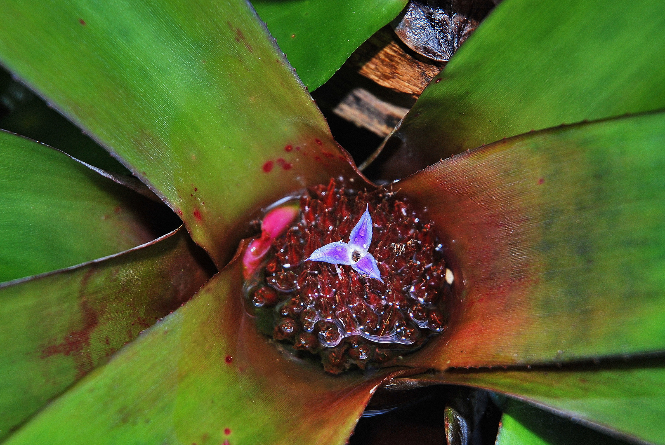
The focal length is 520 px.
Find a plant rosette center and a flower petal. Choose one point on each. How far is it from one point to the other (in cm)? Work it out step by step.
Plant rosette center: at (347, 277), depth: about 13.9 cm
Flower petal: at (333, 254), depth: about 11.7 cm
Gap in the image plane: about 0.8 cm
Depth gap = 13.9 - 11.7 = 2.2 cm
Total distance = sqrt(gap in the image plane^2 + depth gap^2) = sqrt(0.8^2 + 2.2^2) = 2.3 cm
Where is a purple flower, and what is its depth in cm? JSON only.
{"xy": [352, 249], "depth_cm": 11.9}
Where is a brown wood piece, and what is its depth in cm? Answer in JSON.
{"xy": [394, 64], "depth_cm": 17.7}
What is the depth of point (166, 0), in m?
0.11
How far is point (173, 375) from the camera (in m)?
0.11
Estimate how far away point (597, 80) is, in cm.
11.6
